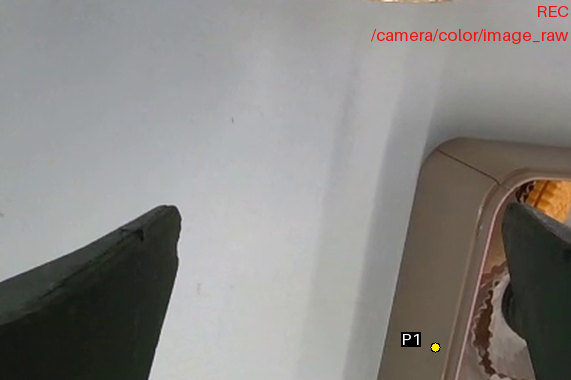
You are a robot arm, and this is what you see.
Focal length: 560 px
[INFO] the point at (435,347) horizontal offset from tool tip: 1.6 inches to the right
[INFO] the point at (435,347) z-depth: 9.8 inches
